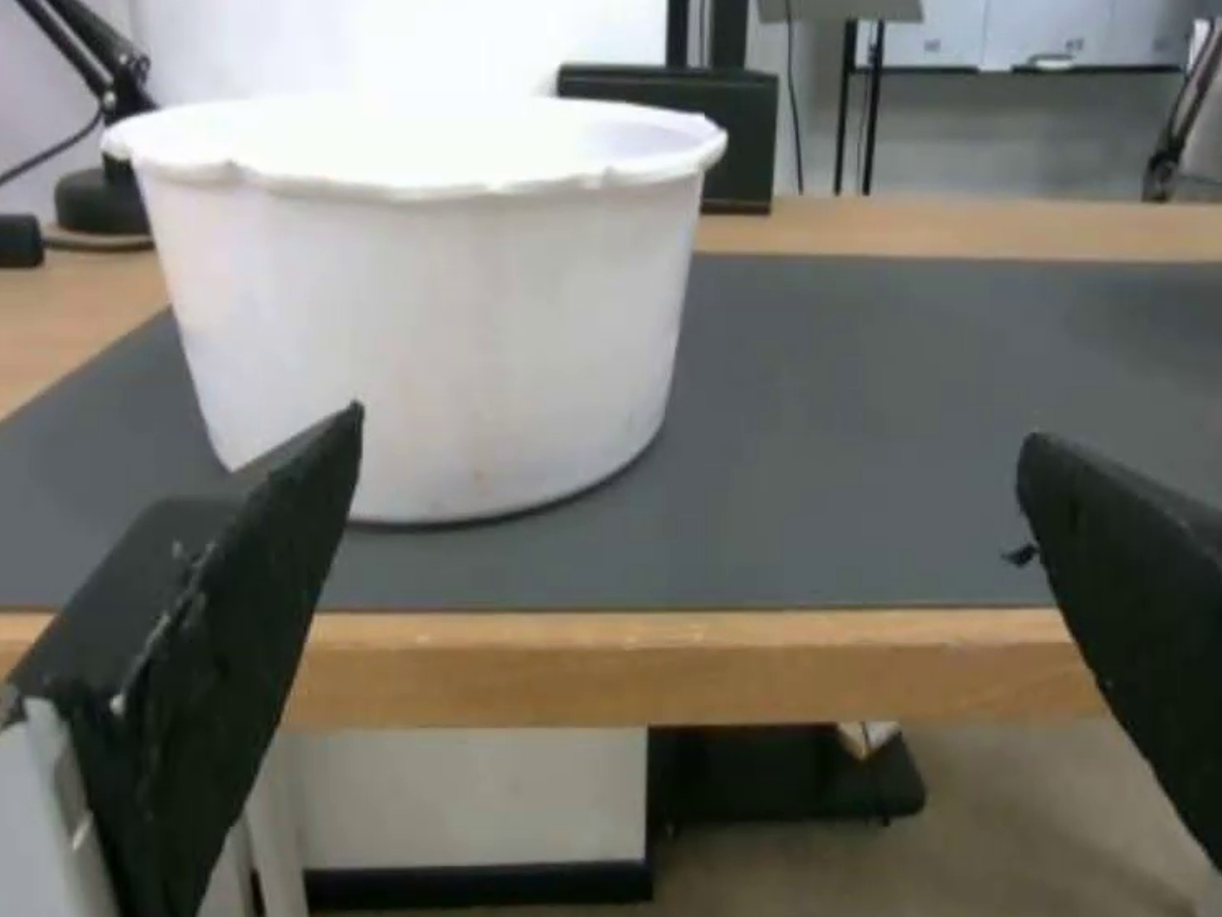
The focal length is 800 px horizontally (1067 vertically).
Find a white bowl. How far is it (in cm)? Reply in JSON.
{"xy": [463, 270], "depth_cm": 24.0}
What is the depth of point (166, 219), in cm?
25.3
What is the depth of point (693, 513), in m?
0.30
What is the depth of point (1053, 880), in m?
1.18
